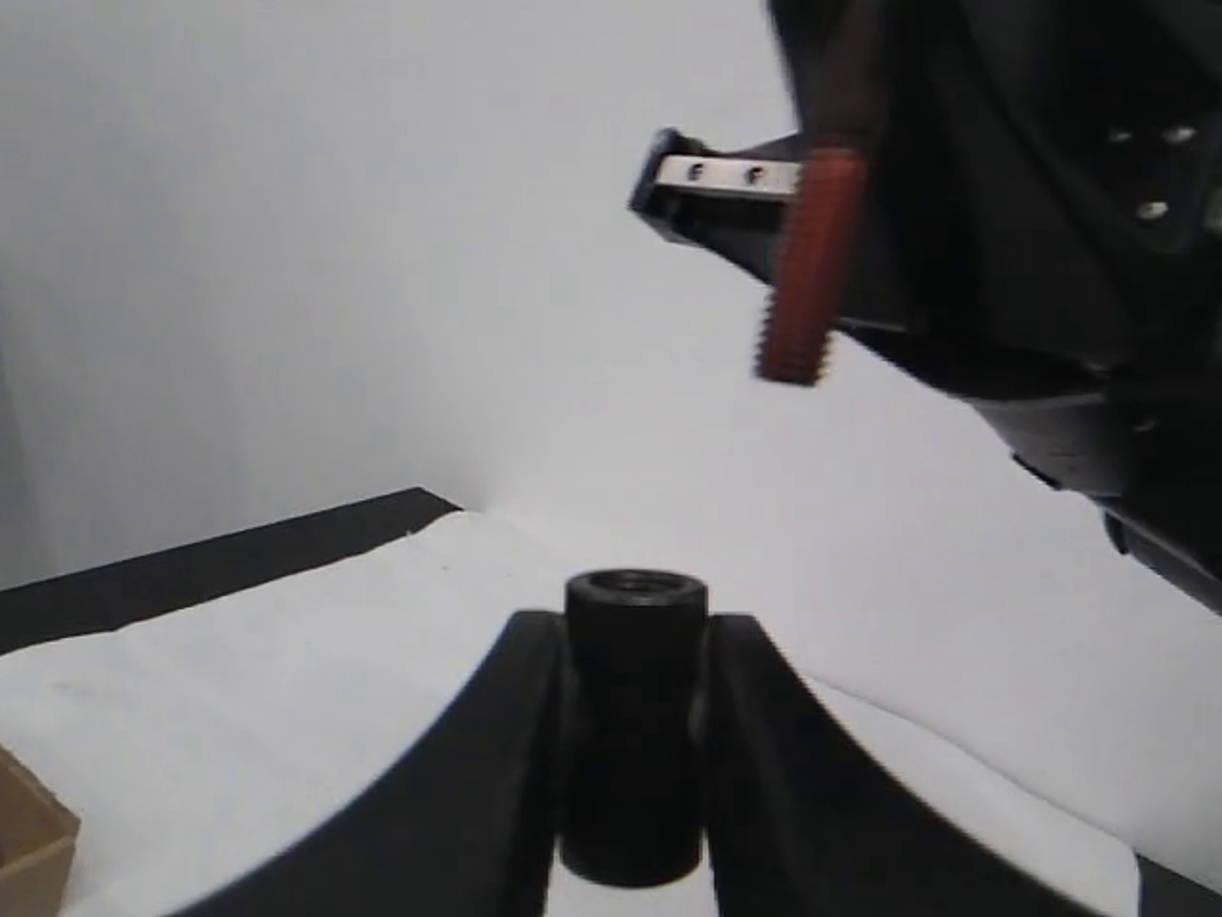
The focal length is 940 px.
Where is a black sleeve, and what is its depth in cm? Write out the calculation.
Position in the image: (634, 747)
Opposite edges: (580, 727), (698, 730)
Span in the image = √((698 − 580)² + (730 − 727)²) = 118 px
Real span ≈ 1.3 cm
Distance = focal length × real span / span in the image = 940 × 1.3 / 118 = 10.4 cm
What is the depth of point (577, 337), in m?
0.778
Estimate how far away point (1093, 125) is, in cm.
14.2
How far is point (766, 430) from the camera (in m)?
0.714
